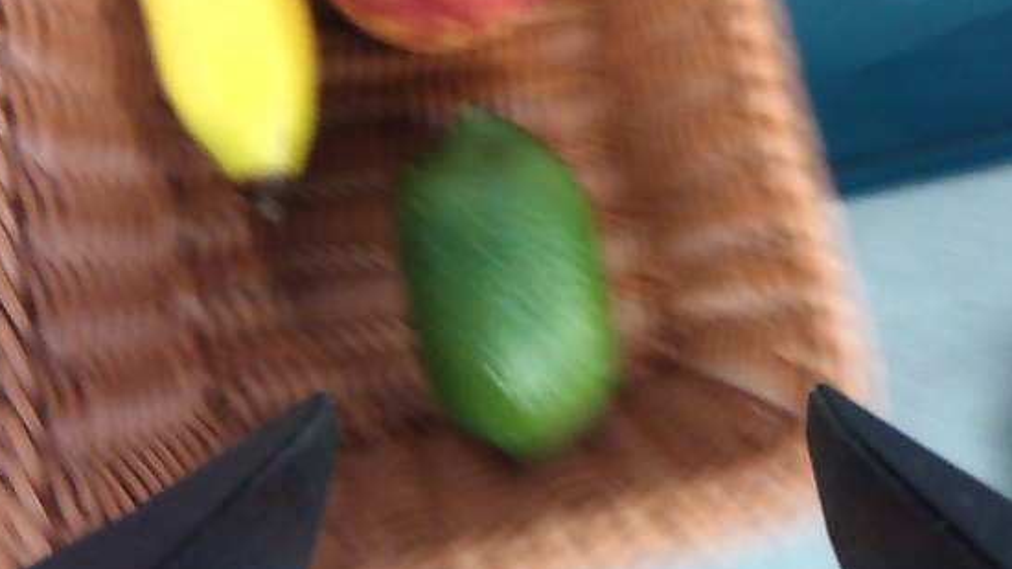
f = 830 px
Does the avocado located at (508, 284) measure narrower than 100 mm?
Yes
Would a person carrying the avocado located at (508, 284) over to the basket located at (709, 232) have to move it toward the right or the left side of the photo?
Right
